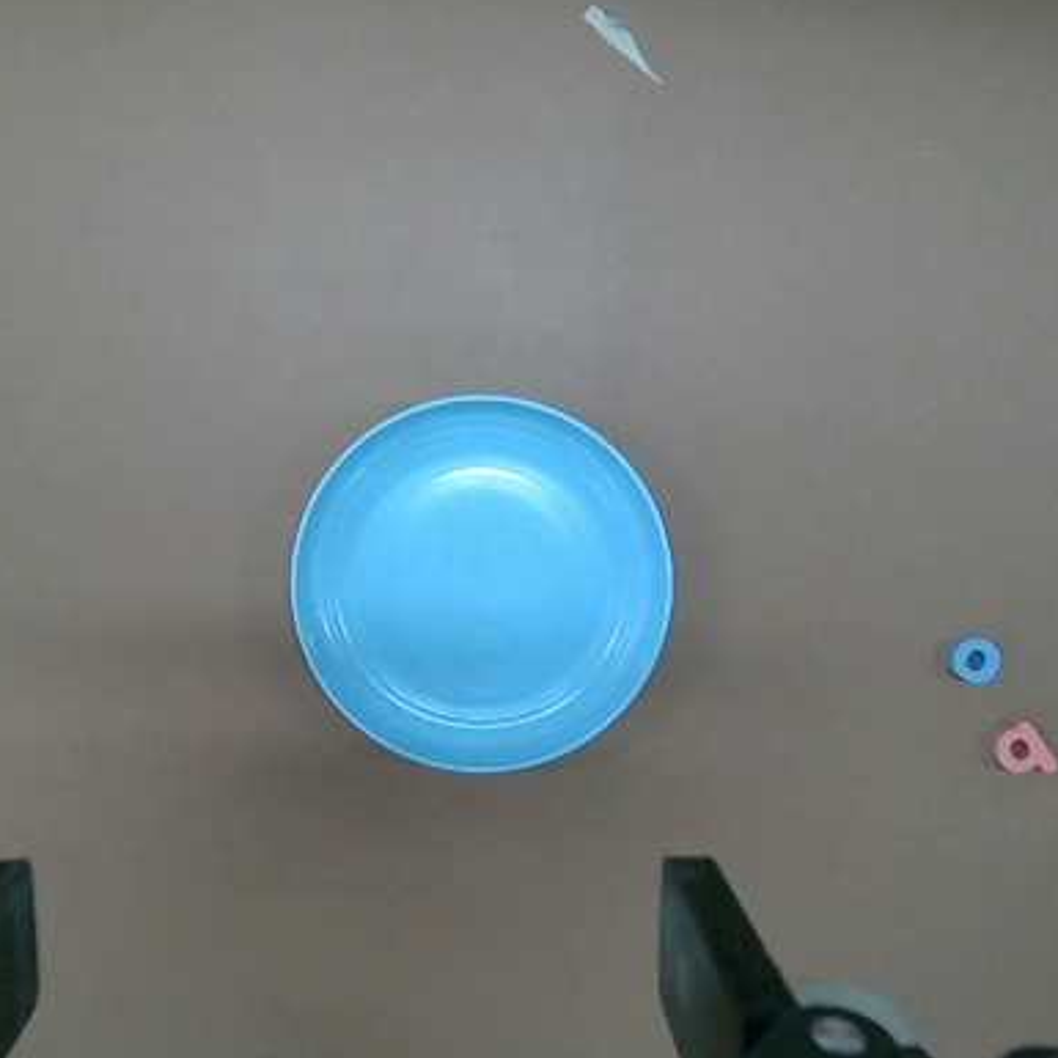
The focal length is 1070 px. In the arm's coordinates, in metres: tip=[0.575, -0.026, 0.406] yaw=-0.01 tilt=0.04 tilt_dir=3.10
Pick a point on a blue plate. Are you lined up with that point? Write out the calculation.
Blue plate: pixel (479, 550)
Spot straight below the gripper: (433, 529)
Error right in the image: about 0.024 m
Error up in the image: about -0.012 m
Image right, in the arm's axes = (cos(yaw), sin(yaw)) = (cos(-0.01), sin(-0.01)) = (1.000, -0.010)
Image up, in the arm's axes = (-sin(yaw), cos(yaw)) = (0.010, 1.000)
Move = error right * image right + error up * image up = 0.024 * (1.000, -0.010) + (-0.012) * (0.010, 1.000) = (0.024, -0.012) m
New position = tip + move = (0.575, -0.026) + (0.024, -0.012) = (0.599, -0.038) m
Length of the move = sqrt(0.024^2 + (-0.012)^2) = 0.027 m
Lined up (within 0.02 m)? 0.027 >= 0.02, so no
